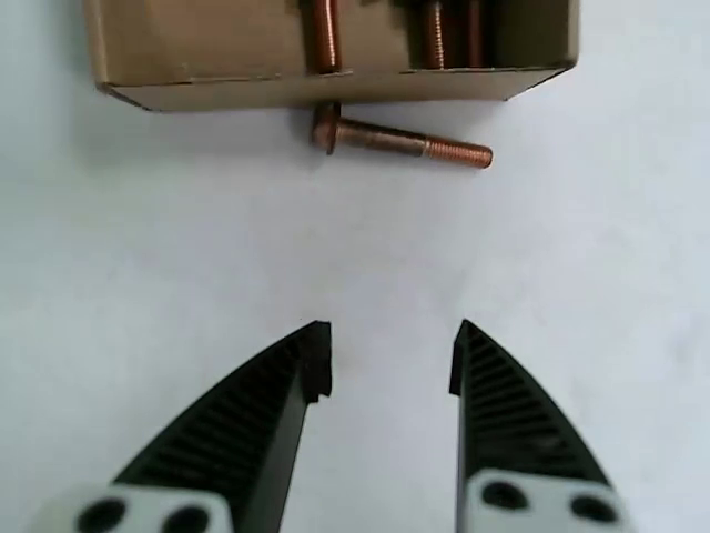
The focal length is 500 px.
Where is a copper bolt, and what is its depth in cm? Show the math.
Position in the image: (401, 140)
Edges: (313, 125), (491, 151)
Size in pixels = √((491 − 313)² + (151 − 125)²) = 180 px
Real size ≈ 7.5 cm
Depth = focal length × real size ÷ size in pixels = 500 × 7.5 ÷ 180 = 20.8 cm
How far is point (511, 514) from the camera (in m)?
0.07
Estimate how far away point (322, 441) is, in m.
0.23
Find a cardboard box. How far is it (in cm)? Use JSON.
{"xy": [222, 83], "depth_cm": 16.3}
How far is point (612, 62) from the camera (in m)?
0.22
